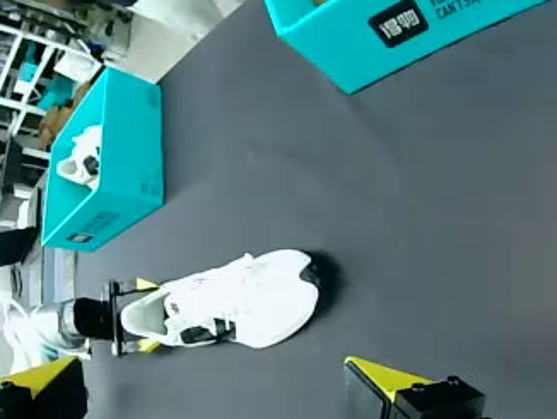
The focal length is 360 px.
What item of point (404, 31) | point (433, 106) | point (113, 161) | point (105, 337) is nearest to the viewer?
point (404, 31)

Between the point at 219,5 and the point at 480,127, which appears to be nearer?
the point at 480,127

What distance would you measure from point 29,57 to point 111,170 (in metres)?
3.495

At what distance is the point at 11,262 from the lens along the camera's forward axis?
4.508 feet

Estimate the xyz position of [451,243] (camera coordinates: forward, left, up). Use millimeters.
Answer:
(330, -175, -31)

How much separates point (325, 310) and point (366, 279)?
0.205 feet

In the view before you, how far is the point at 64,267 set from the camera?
3.216 ft

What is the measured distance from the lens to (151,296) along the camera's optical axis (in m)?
0.481

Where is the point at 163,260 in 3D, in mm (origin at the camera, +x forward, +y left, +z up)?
(626, 209, -93)

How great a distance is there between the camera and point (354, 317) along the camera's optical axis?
379mm

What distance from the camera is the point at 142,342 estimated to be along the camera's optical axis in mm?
525

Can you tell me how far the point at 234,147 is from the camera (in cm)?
55.6

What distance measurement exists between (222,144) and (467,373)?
1.568 feet

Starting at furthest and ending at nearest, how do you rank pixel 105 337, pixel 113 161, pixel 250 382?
pixel 113 161 > pixel 105 337 > pixel 250 382

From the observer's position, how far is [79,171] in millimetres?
782

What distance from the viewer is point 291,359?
16.36 inches

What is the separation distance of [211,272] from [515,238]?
0.333 metres

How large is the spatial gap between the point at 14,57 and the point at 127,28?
49.65 inches

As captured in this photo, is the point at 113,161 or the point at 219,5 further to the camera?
the point at 219,5

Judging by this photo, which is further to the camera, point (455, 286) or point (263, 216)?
point (263, 216)

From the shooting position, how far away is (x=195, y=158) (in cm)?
61.7

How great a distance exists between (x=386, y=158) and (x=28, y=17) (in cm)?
342.9

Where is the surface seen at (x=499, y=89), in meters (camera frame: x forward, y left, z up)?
(0.316, -0.241, 0.128)
